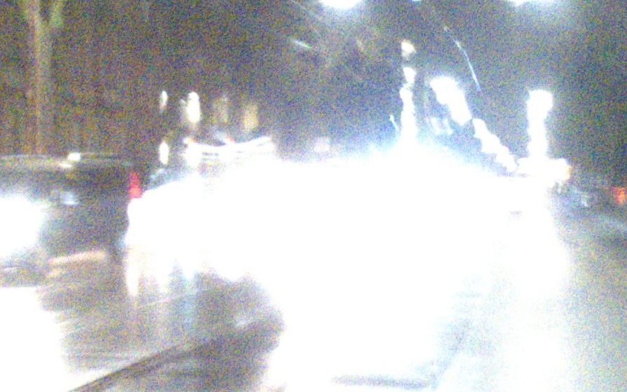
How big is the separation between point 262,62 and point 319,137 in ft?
28.2

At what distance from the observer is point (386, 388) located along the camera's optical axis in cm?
857

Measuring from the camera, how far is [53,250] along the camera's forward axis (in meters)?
17.3

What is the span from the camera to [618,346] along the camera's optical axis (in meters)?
10.6

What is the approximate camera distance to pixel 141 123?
61.0 meters

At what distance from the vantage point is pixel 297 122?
5653 centimetres

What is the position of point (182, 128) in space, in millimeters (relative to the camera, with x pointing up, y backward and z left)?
(4236, -75500, 8545)

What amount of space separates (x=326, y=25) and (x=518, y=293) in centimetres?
4019

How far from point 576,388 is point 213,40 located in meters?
30.5

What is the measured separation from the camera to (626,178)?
190 feet

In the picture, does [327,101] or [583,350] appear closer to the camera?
[583,350]

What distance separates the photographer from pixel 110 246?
19.5m

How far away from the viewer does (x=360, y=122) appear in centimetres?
7370

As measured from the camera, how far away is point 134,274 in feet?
66.4

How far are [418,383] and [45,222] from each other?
10042 mm

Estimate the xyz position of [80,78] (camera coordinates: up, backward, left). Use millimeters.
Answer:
(5293, -54508, 10880)

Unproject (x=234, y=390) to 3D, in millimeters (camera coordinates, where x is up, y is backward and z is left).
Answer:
(-1323, -8215, 553)

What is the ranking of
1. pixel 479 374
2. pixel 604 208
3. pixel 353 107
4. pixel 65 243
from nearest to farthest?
pixel 479 374, pixel 65 243, pixel 604 208, pixel 353 107

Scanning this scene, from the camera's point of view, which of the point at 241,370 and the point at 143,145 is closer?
the point at 241,370

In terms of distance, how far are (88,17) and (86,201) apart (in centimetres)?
3854

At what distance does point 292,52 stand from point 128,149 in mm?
15892

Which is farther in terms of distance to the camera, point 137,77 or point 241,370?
point 137,77

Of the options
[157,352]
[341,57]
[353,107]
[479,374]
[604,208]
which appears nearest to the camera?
[479,374]
